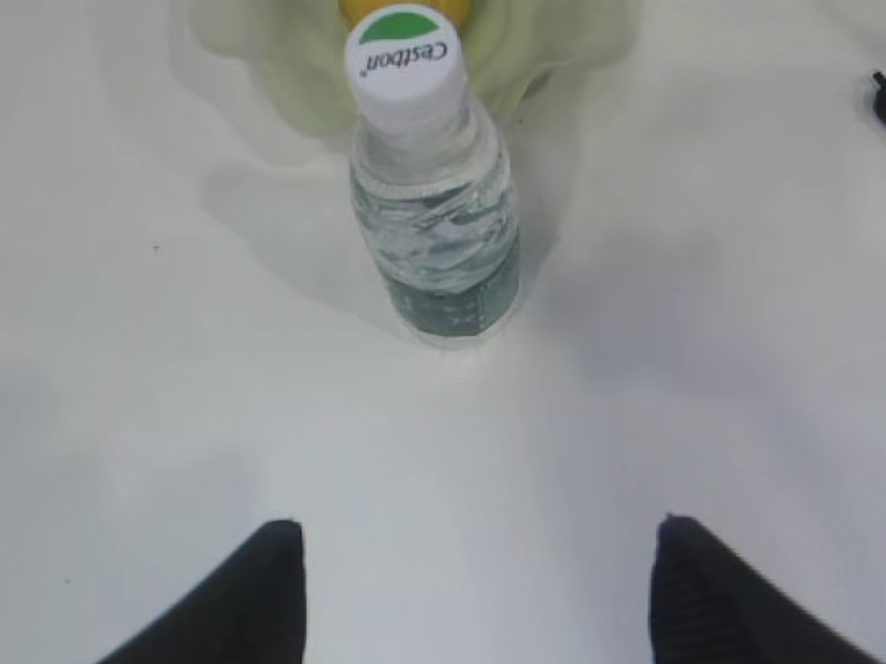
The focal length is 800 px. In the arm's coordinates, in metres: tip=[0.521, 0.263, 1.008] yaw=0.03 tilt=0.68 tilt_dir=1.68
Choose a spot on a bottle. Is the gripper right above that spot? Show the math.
Bottle: pixel (433, 214)
Where the gripper would land: (504, 603)
Offset right in the picture ≈ -0.020 m
Offset up in the picture ≈ 0.116 m
Picture right, in the arm's axes = (cos(yaw), sin(yaw)) = (cos(0.03), sin(0.03)) = (1.000, 0.030)
Picture up, in the arm's axes = (-sin(yaw), cos(yaw)) = (-0.030, 1.000)
Move = offset right × picture right + offset up × picture up = -0.020 × (1.000, 0.030) + 0.116 × (-0.030, 1.000) = (-0.023, 0.115) m
Goal = tip + move = (0.521, 0.263) + (-0.023, 0.115) = (0.498, 0.378) m
Length of the move = √((-0.023)² + 0.115²) = 0.117 m
Lined up (within 0.02 m)? 0.117 ≥ 0.02, so no
